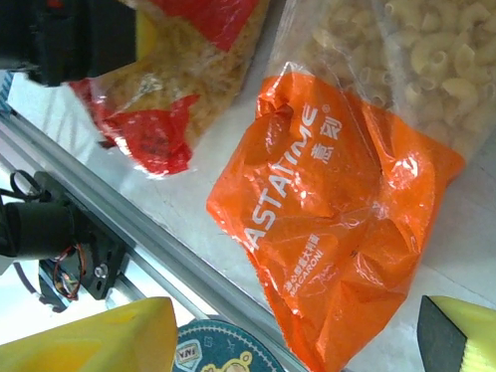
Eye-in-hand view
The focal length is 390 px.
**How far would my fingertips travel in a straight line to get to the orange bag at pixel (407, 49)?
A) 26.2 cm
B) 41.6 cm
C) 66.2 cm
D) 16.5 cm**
D

